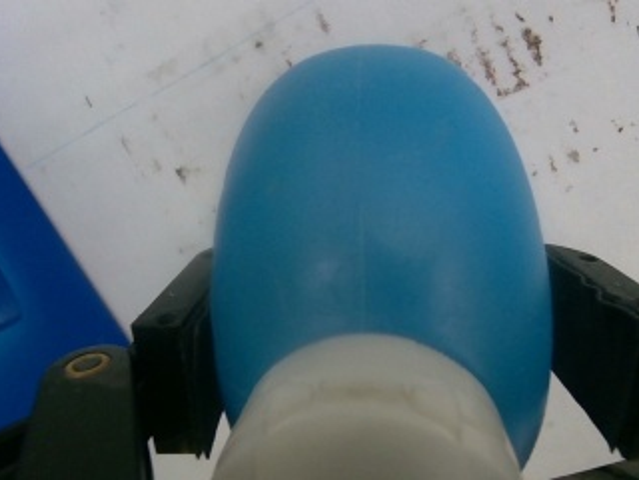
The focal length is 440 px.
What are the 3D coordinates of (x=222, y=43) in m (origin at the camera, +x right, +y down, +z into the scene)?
(-0.046, -0.093, 0.208)

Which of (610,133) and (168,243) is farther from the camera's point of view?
(168,243)

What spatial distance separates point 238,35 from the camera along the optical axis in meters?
0.206

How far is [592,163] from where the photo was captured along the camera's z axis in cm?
19.8

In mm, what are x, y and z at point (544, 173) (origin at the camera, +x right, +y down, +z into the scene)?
(109, -32, 203)

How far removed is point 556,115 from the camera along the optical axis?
0.638 feet

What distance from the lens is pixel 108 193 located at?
0.241 m

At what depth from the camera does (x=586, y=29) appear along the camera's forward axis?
0.596ft

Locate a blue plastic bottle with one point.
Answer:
[378,229]

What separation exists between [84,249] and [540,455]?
0.294 m

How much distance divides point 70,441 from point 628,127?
234mm

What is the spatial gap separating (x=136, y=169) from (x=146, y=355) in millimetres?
186

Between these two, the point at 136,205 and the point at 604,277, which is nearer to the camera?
the point at 604,277

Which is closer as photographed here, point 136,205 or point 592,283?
point 592,283

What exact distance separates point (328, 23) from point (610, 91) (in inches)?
5.20

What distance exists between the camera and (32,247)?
0.767 ft

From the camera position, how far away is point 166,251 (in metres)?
0.246

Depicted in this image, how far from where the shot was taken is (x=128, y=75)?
22.0 cm
